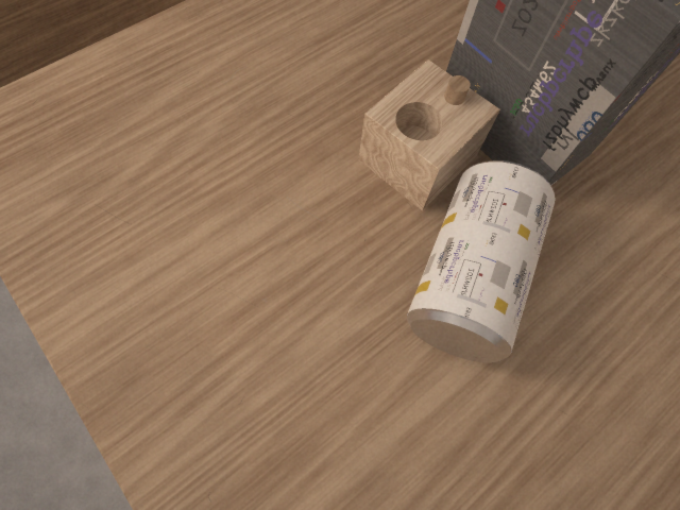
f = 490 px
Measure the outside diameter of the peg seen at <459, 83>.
15mm
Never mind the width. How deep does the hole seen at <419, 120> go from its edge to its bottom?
26mm
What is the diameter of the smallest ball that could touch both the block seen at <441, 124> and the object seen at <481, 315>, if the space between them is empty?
9mm
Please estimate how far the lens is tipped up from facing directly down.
24 degrees
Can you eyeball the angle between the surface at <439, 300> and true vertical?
52 degrees
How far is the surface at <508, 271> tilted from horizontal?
20 degrees
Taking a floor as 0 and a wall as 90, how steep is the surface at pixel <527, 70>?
90 degrees
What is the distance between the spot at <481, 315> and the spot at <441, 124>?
143mm
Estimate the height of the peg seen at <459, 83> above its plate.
13mm
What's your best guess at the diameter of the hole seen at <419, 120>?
33mm
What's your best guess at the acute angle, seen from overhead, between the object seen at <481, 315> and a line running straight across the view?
67 degrees
